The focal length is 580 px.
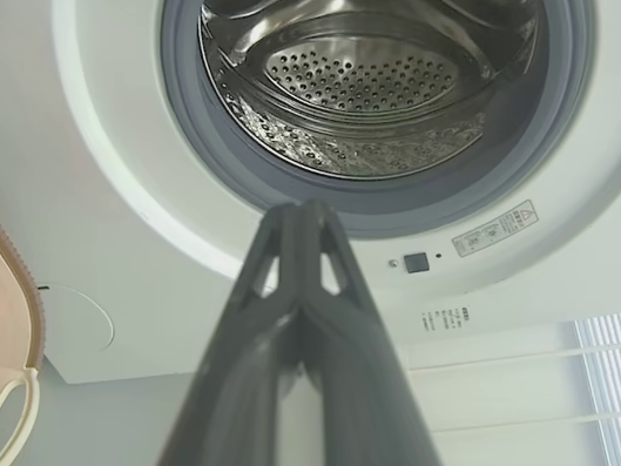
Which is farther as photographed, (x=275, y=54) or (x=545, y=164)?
(x=275, y=54)

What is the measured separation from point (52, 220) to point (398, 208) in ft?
1.094

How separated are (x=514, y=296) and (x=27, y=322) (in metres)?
0.455

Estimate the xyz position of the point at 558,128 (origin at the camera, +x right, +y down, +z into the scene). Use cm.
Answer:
(20.4, -8.6, 46.4)

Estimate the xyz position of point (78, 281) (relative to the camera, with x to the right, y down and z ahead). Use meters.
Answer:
(-0.243, 0.050, 0.613)

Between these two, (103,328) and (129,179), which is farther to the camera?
(103,328)

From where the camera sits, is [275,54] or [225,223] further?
[275,54]

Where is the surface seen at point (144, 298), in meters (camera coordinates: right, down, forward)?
(-0.174, 0.068, 0.618)

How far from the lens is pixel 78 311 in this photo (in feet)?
2.118

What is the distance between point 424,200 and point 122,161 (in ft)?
0.922

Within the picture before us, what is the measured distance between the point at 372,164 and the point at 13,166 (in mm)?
334

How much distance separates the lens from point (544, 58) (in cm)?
43.5

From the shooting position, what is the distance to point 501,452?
197.7cm

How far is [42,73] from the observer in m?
0.464

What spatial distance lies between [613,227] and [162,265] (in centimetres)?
42.6

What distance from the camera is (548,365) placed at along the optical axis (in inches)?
75.98

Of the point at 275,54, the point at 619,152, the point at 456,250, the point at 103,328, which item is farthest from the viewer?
the point at 275,54

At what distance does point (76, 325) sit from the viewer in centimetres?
66.2

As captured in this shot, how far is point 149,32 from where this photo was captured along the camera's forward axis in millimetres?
453

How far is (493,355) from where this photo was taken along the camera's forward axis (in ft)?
6.495

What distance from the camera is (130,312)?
2.085 feet

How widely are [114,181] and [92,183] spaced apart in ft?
0.077

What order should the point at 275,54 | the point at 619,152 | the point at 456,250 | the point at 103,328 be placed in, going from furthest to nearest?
the point at 275,54 > the point at 103,328 > the point at 456,250 > the point at 619,152
